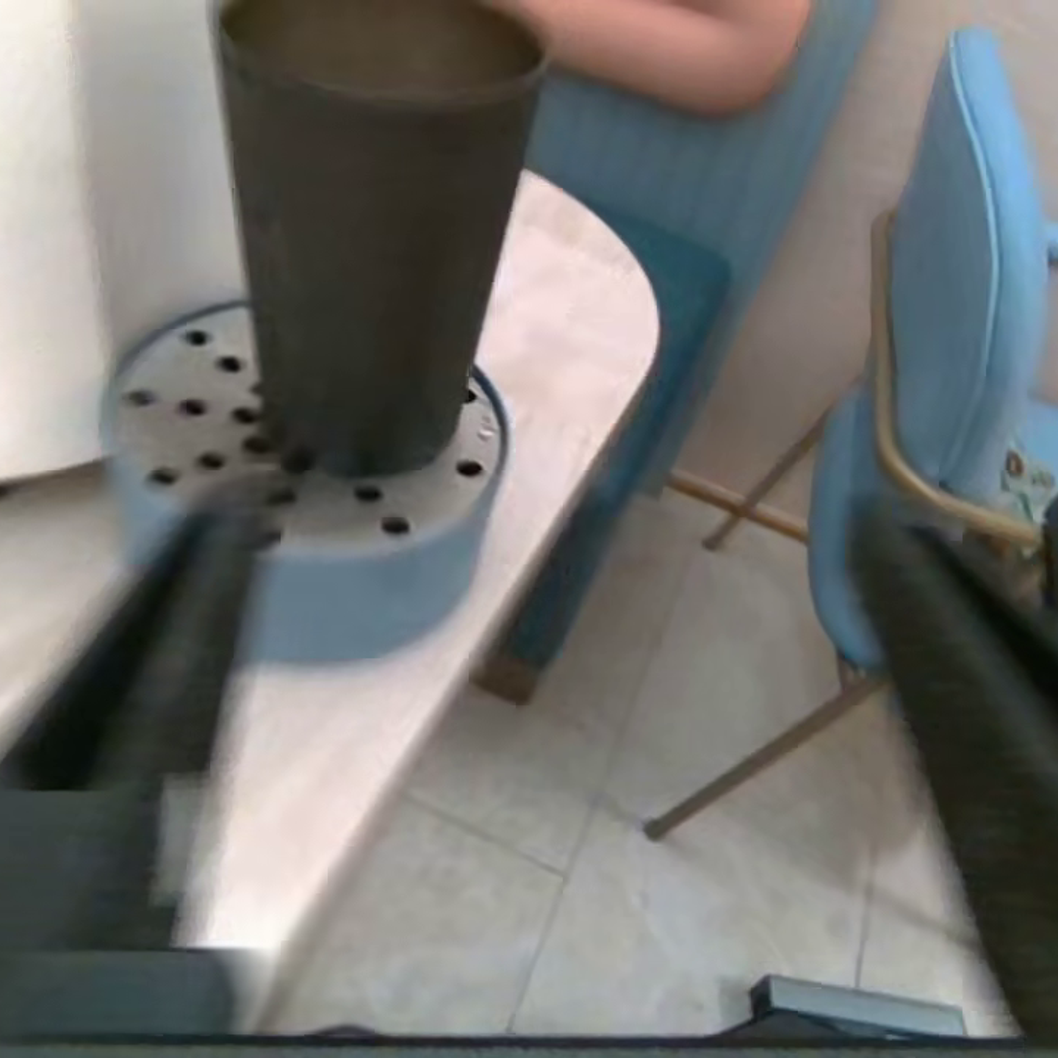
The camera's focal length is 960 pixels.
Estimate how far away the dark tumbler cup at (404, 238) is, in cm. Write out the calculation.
Physical size: about 6.4 cm
Edges: (243, 238), (503, 238)
Size in pixels = 503 - 243 = 260 px
Depth = focal length * physical size / size in pixels = 960 * 6.4 / 260 = 23.6 cm
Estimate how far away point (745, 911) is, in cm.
108.1
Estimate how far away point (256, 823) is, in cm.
26.4
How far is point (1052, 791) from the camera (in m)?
0.085
